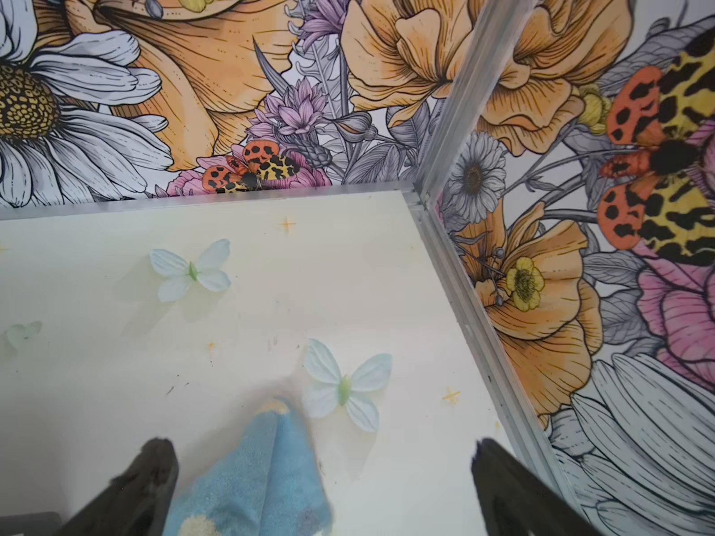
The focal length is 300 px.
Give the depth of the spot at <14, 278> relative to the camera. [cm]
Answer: 33.0 centimeters
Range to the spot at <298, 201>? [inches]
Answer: 19.0 inches
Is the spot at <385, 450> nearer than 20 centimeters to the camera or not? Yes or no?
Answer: no
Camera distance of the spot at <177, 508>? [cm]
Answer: 24.6 centimeters
